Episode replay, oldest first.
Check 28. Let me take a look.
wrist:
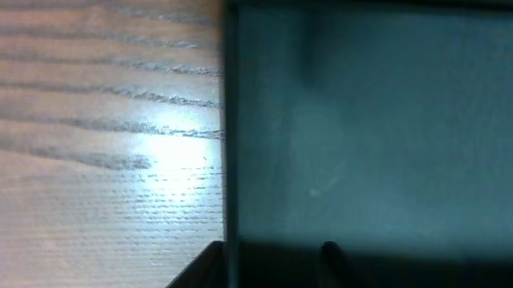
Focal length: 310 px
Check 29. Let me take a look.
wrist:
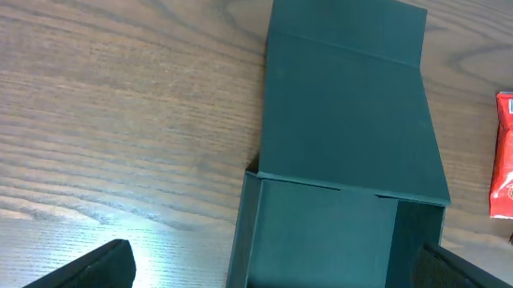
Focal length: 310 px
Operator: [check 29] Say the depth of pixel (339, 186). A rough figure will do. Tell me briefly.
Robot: Roughly 278 mm from the viewpoint.
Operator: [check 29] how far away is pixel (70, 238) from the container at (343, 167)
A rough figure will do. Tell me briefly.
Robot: Close to 284 mm.
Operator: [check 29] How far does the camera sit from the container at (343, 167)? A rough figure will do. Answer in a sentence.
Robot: I'd say 287 mm.
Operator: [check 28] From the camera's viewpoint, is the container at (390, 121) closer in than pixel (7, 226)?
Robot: Yes
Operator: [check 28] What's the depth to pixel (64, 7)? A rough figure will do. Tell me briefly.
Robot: Around 115 mm.
